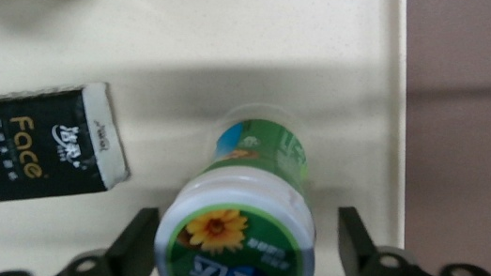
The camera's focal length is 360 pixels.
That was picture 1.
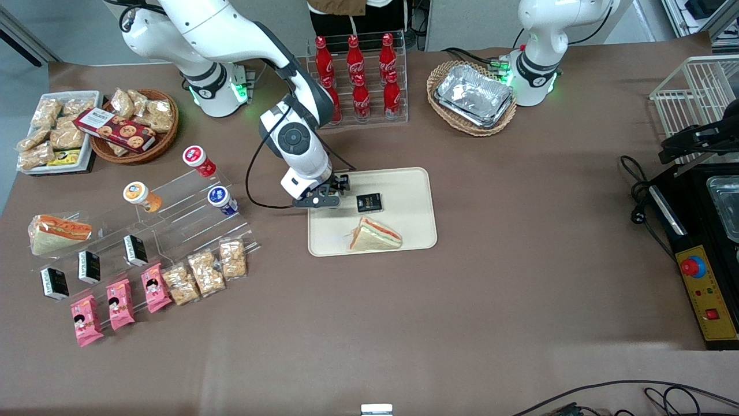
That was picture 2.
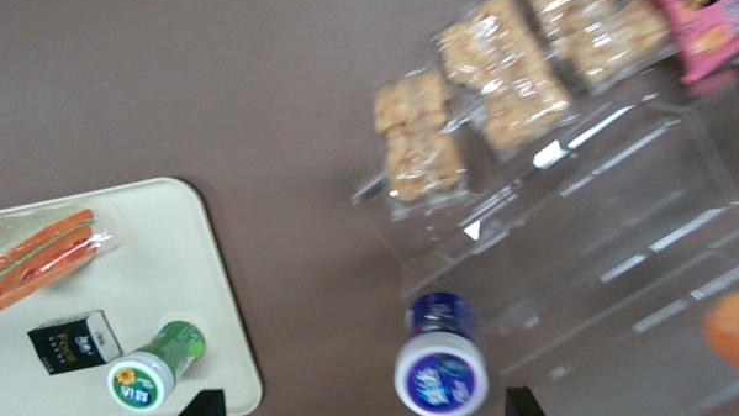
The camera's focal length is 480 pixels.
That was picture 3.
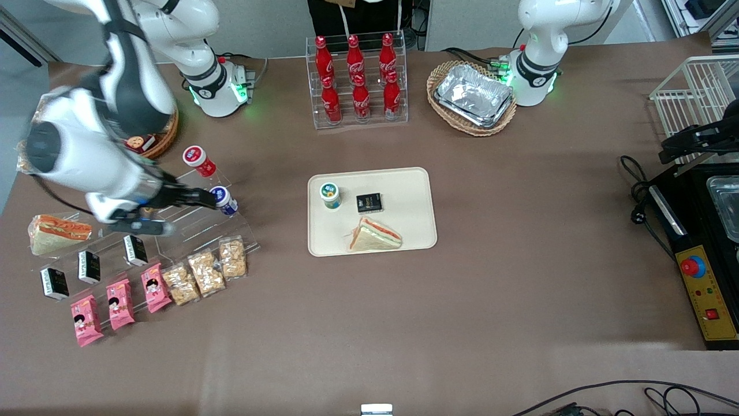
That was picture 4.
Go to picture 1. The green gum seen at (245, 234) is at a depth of 12 centimeters.
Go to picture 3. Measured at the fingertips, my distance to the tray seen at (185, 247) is 38 centimeters.
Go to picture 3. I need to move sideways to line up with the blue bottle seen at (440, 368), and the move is 3 centimeters to the right.
